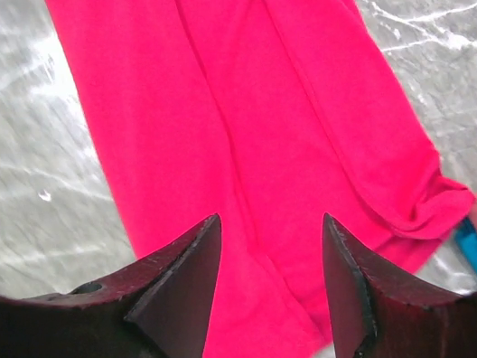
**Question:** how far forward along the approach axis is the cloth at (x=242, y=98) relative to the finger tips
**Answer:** 15.0 centimeters forward.

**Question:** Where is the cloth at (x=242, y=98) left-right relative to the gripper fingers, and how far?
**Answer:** Close to 2.8 centimeters to the left.

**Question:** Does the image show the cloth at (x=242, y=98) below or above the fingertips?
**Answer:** In the image, the cloth at (x=242, y=98) is above the fingertips.

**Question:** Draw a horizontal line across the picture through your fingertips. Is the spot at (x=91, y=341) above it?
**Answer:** No.

